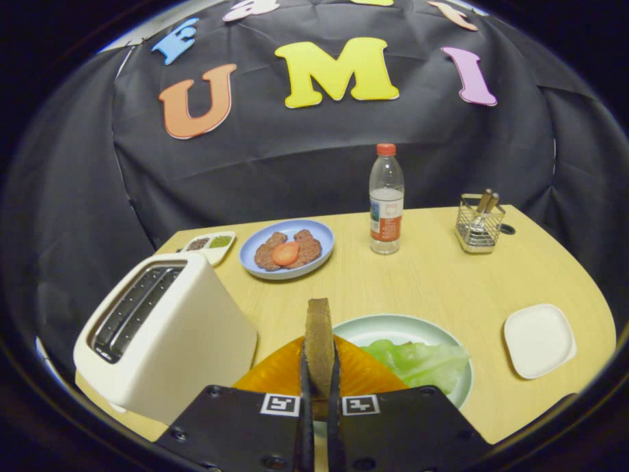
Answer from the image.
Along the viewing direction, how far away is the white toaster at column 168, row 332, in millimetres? approx. 116 millimeters
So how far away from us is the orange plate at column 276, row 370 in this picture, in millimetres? approx. 90 millimeters
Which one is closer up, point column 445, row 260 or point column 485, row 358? point column 485, row 358
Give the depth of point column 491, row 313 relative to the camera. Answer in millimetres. approx. 233 millimeters
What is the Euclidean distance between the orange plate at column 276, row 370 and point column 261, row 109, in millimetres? approx. 751 millimeters
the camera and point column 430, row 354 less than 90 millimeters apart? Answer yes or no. no
